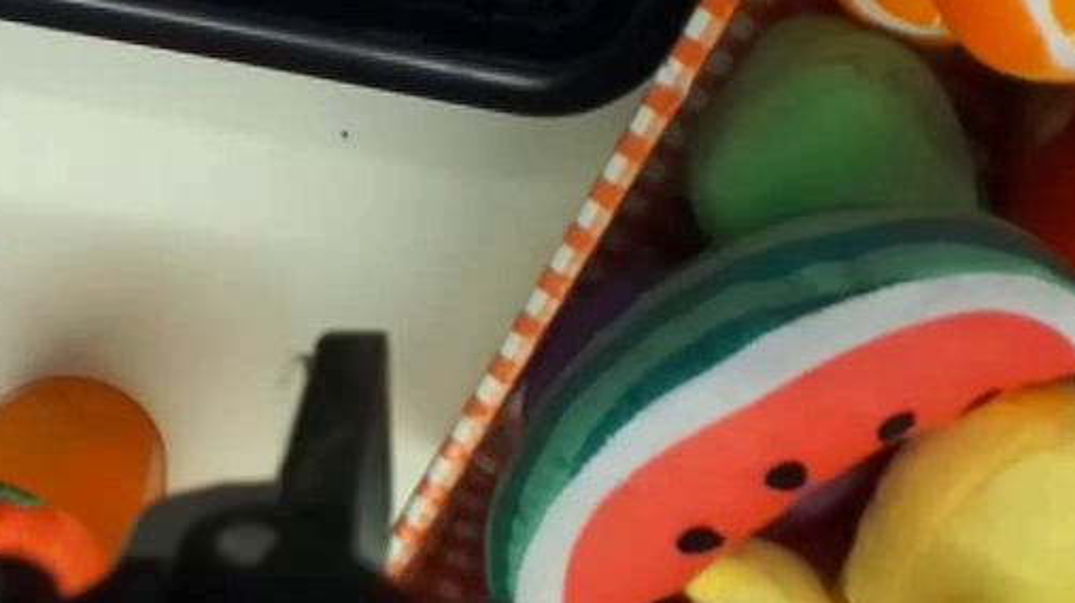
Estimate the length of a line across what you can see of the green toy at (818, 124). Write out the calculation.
True span ≈ 5.8 cm
Opposite edges: (688, 140), (954, 108)
Apparent span = √((954 − 688)² + (140 − 108)²) = 268 px
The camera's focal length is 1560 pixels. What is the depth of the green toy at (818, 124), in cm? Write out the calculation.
Depth = focal length × true span ÷ apparent span = 1560 × 5.8 ÷ 268 = 33.8 cm
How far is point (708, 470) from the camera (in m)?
0.301
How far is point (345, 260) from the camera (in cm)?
41.5
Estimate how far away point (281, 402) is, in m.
0.429
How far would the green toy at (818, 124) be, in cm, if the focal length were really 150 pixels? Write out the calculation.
Depth = focal length × true span ÷ apparent span = 150 × 5.8 ÷ 268 = 3.2 cm
